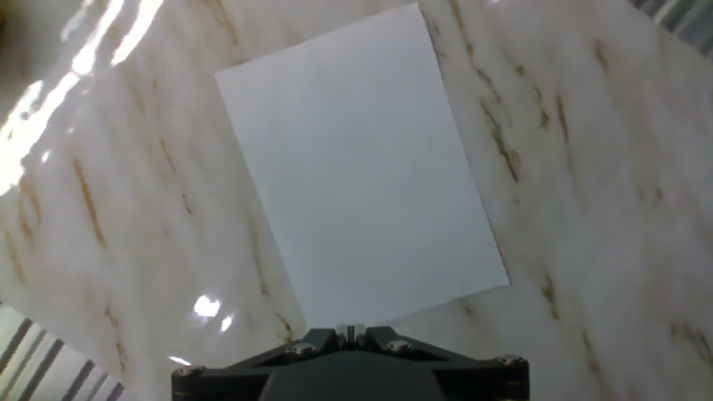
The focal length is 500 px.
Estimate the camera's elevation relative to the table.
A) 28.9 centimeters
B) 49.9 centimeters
B
